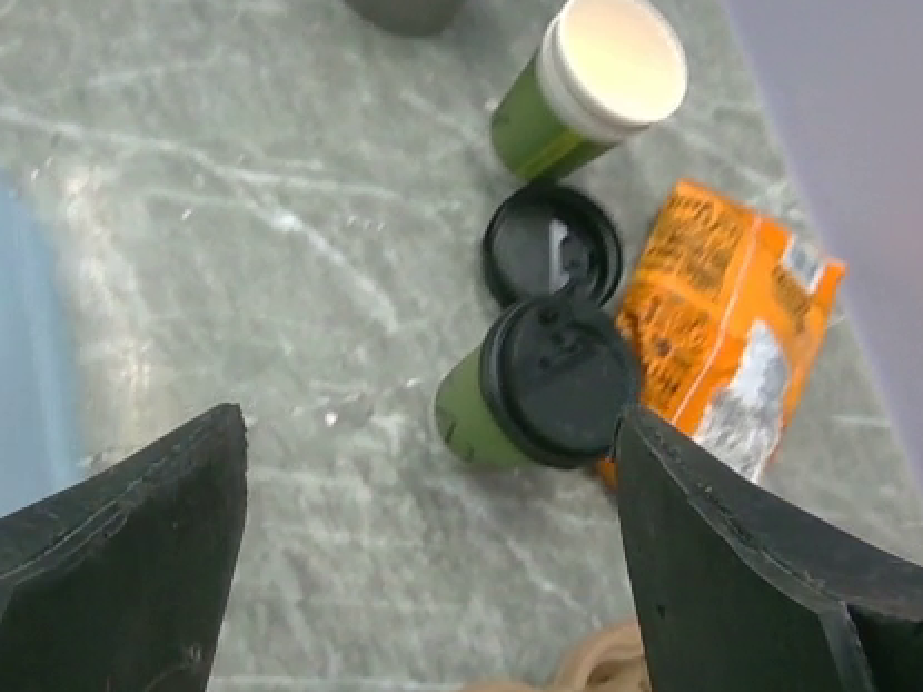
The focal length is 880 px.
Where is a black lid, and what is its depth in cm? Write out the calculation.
Pixel: (550, 241)
Edge pixels: (481, 245), (619, 242)
Size in pixels = √((619 - 481)² + (245 - 242)²) = 138 px
True size ≈ 9.4 cm
Distance from the camera = focal length × true size / size in pixels = 880 × 9.4 / 138 = 59.9 cm
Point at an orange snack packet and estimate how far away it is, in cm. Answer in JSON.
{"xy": [728, 299], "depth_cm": 60.3}
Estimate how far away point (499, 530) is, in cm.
52.4
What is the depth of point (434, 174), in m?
0.58
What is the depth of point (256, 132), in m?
0.54
